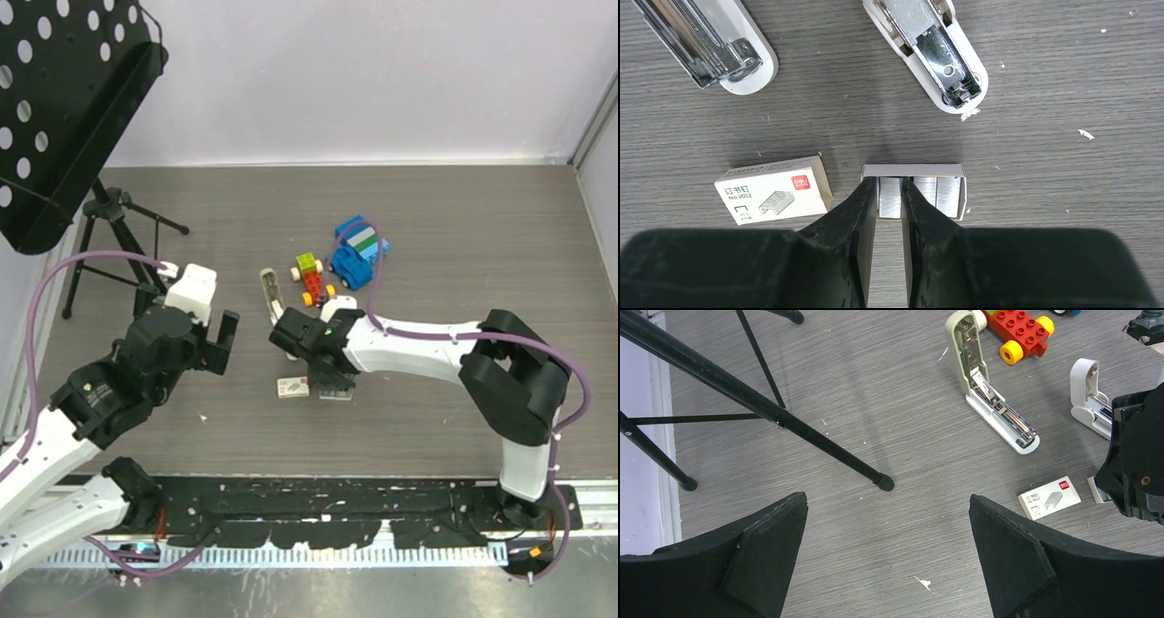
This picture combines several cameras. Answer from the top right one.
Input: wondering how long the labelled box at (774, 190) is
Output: Maybe 2.3 in.
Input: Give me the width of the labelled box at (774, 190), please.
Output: Best guess: 1.3 in.
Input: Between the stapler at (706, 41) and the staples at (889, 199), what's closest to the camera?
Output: The stapler is the nearer one.
